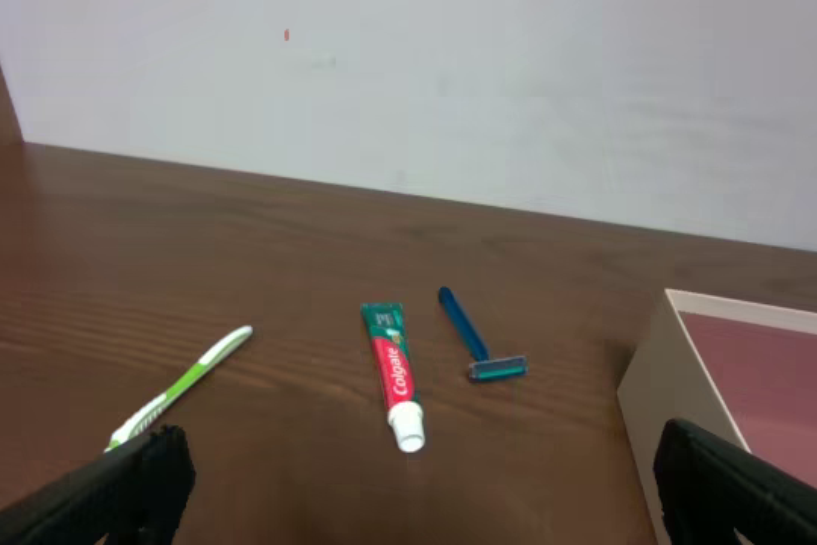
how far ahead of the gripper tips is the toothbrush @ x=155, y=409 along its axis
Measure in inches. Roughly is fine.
6in

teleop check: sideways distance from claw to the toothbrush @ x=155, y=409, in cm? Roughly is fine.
left by 16cm

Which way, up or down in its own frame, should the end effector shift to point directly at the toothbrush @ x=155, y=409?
down

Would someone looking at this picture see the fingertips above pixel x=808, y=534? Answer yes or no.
yes

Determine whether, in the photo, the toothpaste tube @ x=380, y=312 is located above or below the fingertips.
above

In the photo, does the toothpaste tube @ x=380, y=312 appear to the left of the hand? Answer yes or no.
yes

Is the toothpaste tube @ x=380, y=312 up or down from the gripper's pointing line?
down

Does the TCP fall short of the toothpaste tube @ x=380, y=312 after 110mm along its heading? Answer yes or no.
yes

